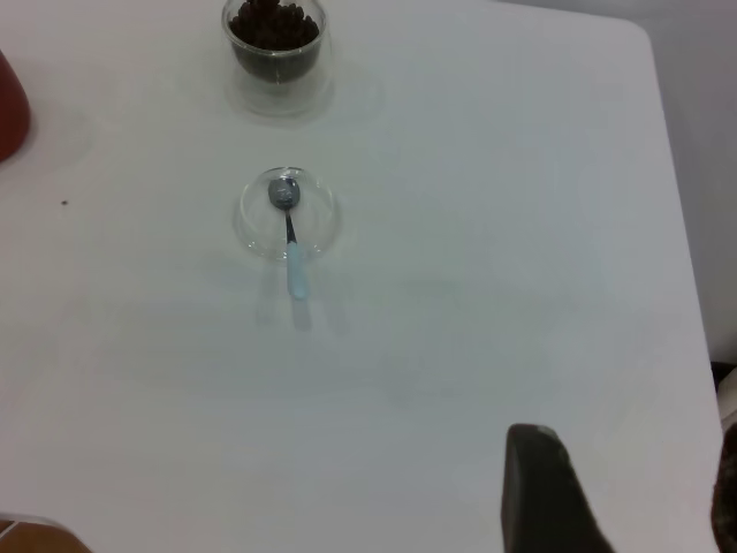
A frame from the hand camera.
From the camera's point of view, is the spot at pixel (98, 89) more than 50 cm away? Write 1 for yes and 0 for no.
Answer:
1
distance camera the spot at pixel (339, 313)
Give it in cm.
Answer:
51.9 cm
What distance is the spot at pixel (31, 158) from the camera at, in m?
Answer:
0.565 m
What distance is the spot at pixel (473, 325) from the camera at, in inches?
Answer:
20.7 in
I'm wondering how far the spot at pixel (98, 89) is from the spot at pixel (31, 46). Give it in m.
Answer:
0.082 m
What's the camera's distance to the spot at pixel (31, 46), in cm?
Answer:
62.9 cm
